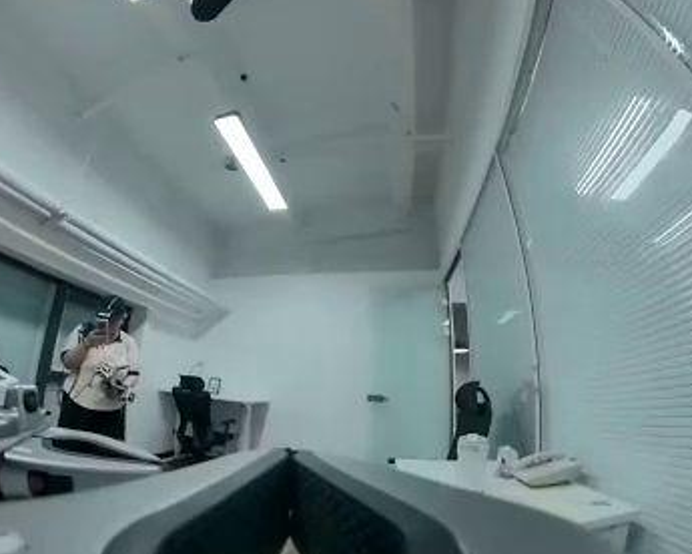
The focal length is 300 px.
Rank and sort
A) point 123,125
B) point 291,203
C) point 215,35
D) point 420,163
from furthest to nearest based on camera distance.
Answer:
point 291,203, point 420,163, point 123,125, point 215,35

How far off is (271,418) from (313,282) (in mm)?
1770

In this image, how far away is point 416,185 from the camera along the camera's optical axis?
146.49 inches

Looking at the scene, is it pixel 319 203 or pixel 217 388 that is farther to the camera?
pixel 319 203

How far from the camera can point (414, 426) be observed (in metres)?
3.021

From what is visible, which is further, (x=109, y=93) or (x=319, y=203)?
(x=319, y=203)

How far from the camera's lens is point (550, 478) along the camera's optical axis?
0.800 metres

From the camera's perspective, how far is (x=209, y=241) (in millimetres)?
4075

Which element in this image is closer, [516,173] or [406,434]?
[516,173]

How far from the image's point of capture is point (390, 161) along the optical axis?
132.78 inches

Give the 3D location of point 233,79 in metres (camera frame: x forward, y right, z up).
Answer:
(2.254, -0.896, 1.714)

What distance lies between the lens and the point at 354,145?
3.140m

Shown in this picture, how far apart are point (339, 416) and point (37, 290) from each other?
3.324 metres

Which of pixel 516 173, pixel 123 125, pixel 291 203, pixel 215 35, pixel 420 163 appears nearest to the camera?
pixel 516 173

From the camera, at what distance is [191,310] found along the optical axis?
3.598 meters

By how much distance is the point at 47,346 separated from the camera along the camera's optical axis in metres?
1.887

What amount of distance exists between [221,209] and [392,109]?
100.32 inches

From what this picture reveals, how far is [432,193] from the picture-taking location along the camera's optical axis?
3872mm

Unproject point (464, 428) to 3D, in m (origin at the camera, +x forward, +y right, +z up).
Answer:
(1.647, 0.724, -0.875)

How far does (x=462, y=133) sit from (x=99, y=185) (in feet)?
10.521

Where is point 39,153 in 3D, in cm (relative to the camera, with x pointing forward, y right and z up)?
(158.6, -233.5, 105.4)

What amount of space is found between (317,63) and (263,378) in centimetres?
332.8

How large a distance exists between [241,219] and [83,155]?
2356 mm
